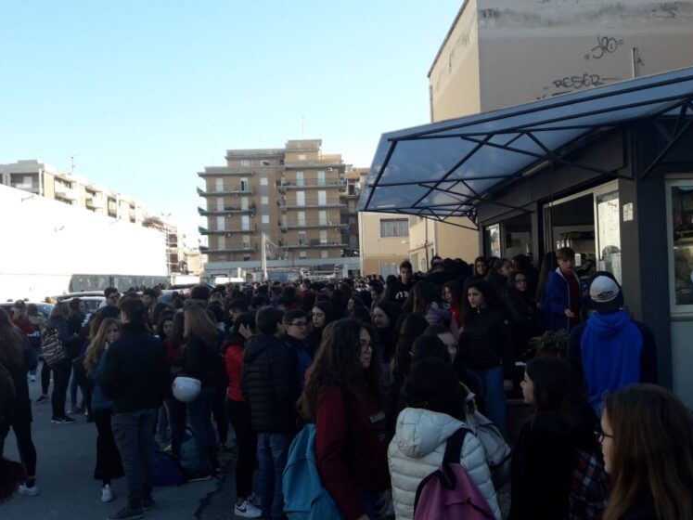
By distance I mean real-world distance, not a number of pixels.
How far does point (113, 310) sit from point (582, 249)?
358 inches

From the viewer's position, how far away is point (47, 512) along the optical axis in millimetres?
6218

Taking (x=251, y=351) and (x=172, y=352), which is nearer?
(x=251, y=351)

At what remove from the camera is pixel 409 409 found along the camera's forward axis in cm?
303

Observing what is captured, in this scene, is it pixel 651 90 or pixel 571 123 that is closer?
pixel 651 90

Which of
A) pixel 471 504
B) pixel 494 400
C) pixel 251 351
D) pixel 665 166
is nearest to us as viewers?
pixel 471 504

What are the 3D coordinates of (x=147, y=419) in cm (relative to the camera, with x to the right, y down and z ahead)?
(-180, 144, 588)

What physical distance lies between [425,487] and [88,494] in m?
5.16

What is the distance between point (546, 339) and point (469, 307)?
82 centimetres

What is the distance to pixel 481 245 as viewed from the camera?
54.3 feet

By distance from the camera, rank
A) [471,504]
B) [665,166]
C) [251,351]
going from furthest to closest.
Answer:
1. [665,166]
2. [251,351]
3. [471,504]

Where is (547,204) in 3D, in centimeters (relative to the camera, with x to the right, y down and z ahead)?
(347, -95, 1114)

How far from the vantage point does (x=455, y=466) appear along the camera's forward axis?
109 inches

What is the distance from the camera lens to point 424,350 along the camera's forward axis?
382cm

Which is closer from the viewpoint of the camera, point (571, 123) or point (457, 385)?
point (457, 385)

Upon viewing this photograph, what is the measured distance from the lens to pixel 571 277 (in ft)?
24.6

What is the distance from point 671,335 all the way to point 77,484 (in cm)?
680

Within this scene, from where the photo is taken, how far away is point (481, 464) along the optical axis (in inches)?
112

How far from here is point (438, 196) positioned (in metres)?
13.3

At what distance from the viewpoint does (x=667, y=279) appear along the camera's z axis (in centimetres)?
728

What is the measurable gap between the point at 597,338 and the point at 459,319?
2871 mm

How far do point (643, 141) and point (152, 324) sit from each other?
281 inches

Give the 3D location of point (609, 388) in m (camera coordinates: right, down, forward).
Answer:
(1.88, 0.91, 4.61)
